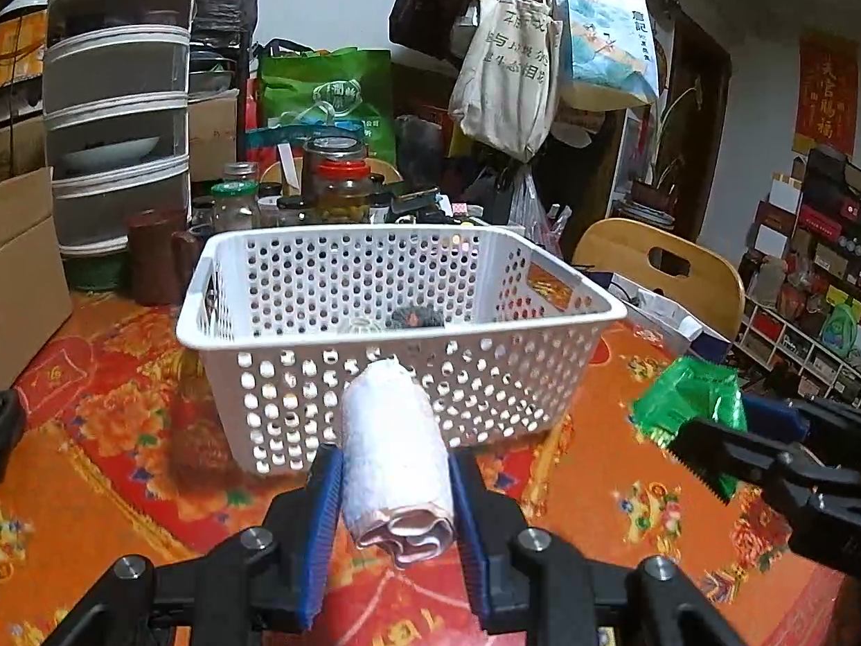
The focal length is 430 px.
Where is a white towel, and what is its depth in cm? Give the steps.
Pixel: (395, 455)
Endpoints: (345, 465), (447, 461)
Span in the image = √((447 − 345)² + (465 − 461)²) = 102 px
Actual span ≈ 2.8 cm
Depth = focal length × actual span ÷ span in the image = 430 × 2.8 ÷ 102 = 11.8 cm
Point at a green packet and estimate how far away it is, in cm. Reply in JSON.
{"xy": [691, 387], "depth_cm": 16.0}
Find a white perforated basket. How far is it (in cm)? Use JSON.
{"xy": [268, 306], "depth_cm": 40.2}
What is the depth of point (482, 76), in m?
0.795
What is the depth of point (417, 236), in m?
0.419
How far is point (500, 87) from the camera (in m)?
0.798
